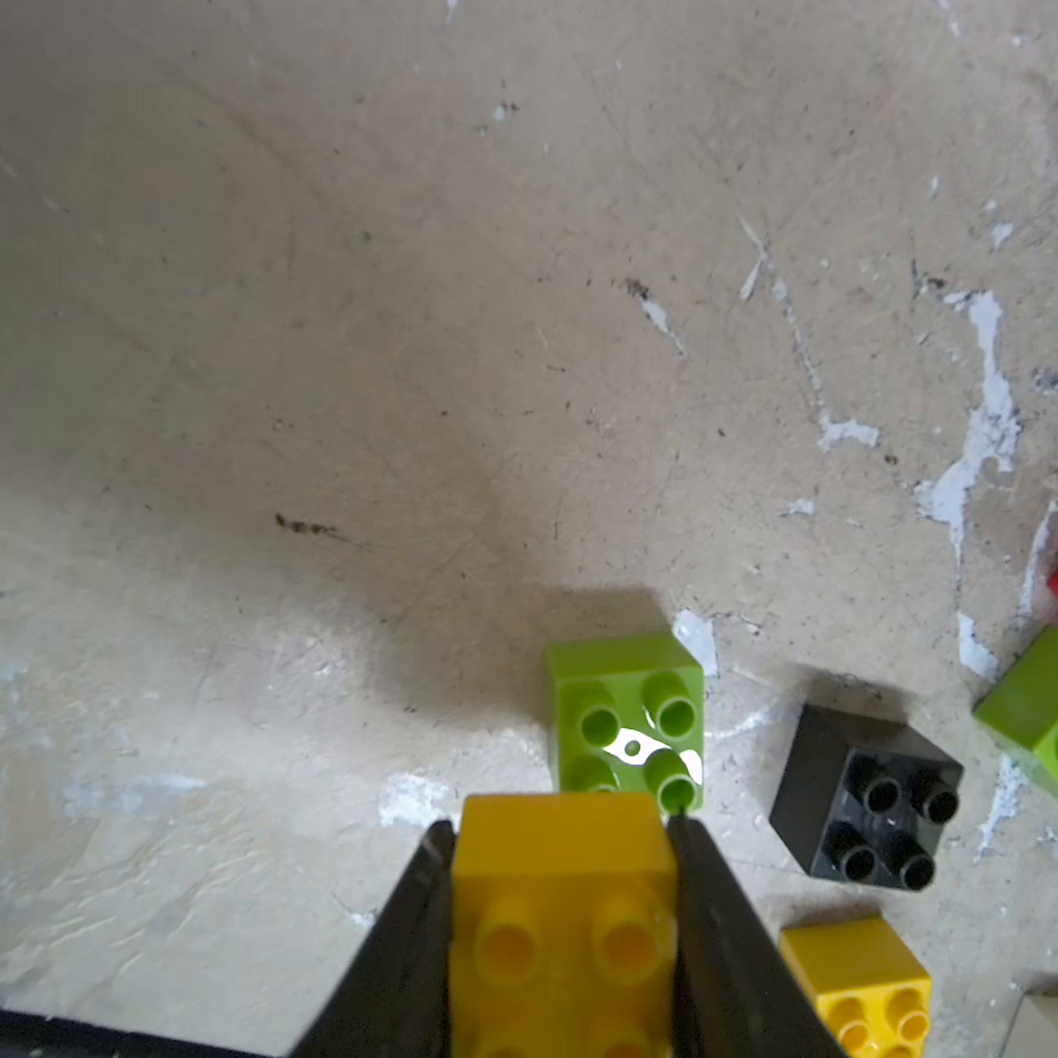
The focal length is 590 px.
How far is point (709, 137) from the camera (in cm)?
12.6
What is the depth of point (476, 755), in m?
0.140
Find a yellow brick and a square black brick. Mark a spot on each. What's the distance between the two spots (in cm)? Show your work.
Yellow brick: pixel (562, 957), depth ≈ 7.7 cm
Square black brick: pixel (868, 791), depth ≈ 13.0 cm
Difference across the image ≈ 6.7 cm
Depth difference = 13.0 - 7.7 = 5.3 cm
Straight-line distance = √(difference across the image² + depth difference²) = √(6.7² + 5.3²) = 8.5 cm
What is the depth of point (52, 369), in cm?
11.4
